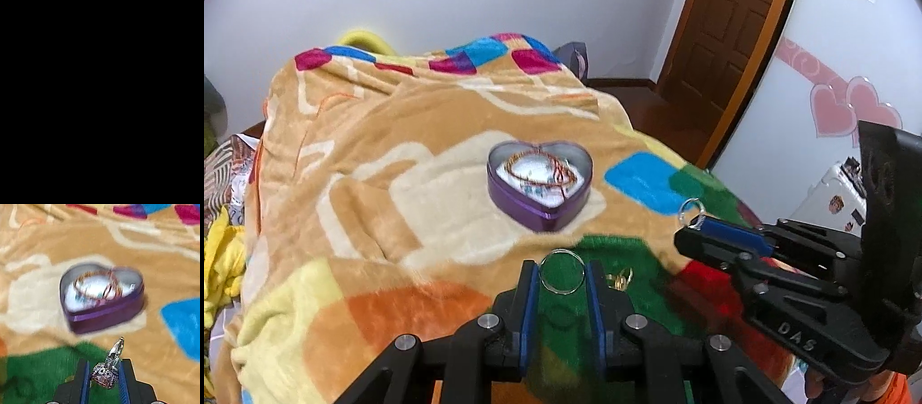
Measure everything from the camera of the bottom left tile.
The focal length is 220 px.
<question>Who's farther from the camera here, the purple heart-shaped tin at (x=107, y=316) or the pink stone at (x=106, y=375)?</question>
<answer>the purple heart-shaped tin</answer>
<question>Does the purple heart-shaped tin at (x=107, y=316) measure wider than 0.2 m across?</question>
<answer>no</answer>
